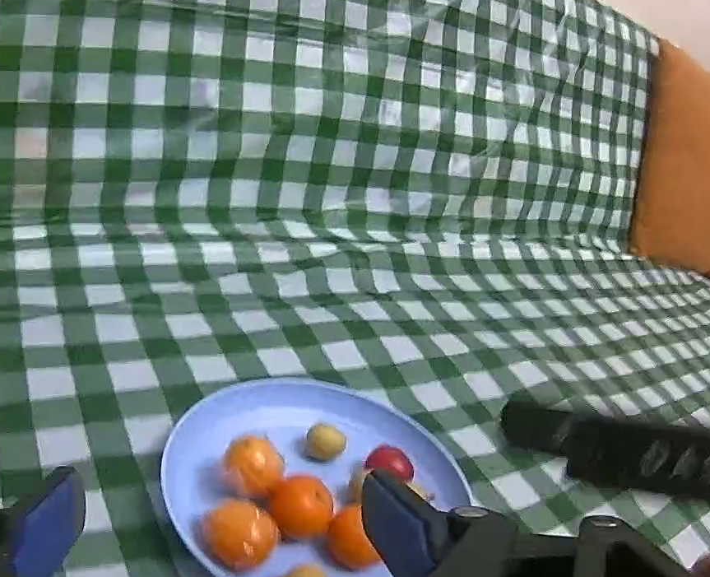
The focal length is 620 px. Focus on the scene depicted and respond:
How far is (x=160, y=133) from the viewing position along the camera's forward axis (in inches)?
24.09

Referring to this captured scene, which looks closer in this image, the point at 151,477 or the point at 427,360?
the point at 151,477

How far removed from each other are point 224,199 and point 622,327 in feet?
1.787

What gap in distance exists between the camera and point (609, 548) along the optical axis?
0.280 ft

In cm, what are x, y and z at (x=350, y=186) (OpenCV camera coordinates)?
(-0.3, -12.7, 76.3)

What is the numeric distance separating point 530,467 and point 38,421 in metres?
0.372

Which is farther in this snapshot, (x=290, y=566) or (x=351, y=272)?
(x=351, y=272)

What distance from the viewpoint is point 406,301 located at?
644 mm

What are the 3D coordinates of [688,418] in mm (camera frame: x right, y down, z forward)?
(396, 139, 627)

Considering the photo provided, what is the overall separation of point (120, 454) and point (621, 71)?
1.047 meters

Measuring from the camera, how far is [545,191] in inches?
37.16

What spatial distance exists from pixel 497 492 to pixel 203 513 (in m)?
0.220

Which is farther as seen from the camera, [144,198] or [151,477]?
[144,198]

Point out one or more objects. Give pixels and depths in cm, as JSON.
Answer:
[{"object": "orange cushion", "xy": [704, 169], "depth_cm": 108.7}, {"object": "checked cloth", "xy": [79, 111], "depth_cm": 55.8}, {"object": "light blue plate", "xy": [293, 407], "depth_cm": 43.1}]

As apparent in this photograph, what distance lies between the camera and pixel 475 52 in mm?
806

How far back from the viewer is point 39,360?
0.402 meters

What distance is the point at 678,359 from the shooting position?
2.480 ft

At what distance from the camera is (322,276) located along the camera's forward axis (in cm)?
62.8
